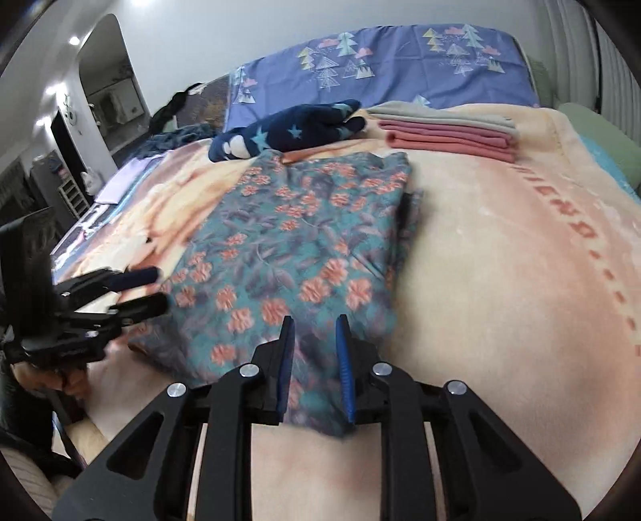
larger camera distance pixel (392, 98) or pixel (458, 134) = Pixel (392, 98).
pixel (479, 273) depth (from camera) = 15.0 centimetres.
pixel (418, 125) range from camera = 27.9 centimetres.
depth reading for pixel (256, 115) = 102.9 centimetres.
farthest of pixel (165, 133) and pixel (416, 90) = Pixel (165, 133).
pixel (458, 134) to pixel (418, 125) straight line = 5.8 centimetres.
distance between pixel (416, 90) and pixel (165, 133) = 138.7 centimetres.
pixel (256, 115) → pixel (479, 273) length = 120.9 centimetres.
